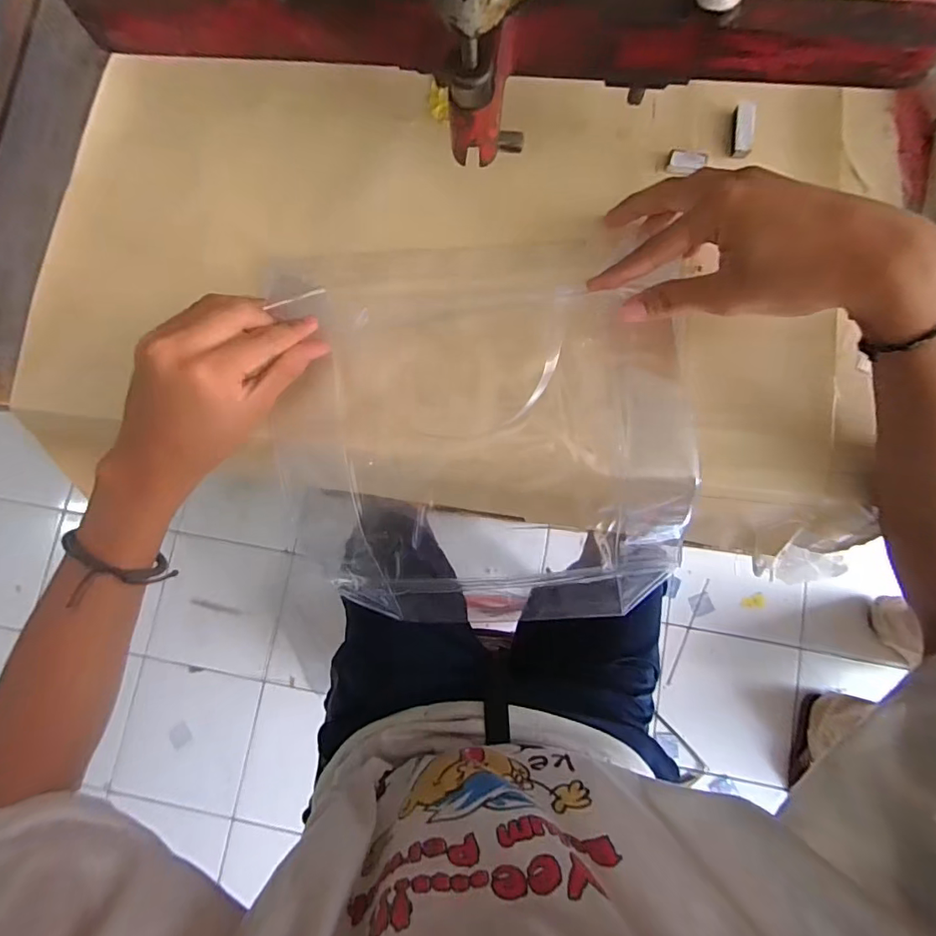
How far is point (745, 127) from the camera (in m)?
0.340
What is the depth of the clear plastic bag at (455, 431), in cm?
36.1
